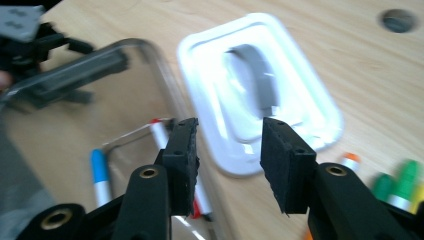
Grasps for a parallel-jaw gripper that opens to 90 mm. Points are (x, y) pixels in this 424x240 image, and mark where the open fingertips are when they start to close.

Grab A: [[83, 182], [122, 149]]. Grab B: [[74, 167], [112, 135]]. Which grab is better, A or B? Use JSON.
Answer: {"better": "A", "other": "slips"}

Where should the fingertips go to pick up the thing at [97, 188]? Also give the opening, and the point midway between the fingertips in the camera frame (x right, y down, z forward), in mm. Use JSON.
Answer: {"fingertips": [[91, 181], [119, 169]], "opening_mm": 39, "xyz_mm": [-139, 73, 282]}

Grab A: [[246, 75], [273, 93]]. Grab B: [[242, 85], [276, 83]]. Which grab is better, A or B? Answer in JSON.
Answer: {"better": "B", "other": "too_narrow"}

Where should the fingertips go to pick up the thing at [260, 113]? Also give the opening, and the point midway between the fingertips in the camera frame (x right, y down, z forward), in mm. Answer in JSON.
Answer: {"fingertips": [[238, 82], [272, 71]], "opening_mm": 48, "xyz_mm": [60, -58, 295]}

